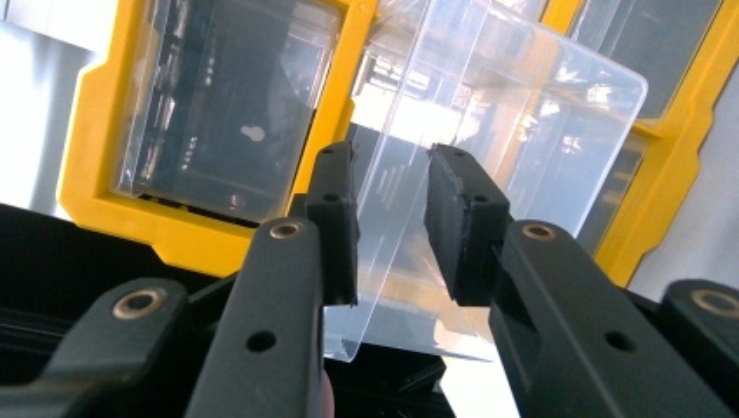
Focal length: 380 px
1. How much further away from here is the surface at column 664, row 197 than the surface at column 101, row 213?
43 mm
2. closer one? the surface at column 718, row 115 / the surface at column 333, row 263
the surface at column 333, row 263
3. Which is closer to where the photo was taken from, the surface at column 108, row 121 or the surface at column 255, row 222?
the surface at column 108, row 121
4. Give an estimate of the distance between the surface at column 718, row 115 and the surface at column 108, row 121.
314 mm
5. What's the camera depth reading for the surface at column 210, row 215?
192 mm
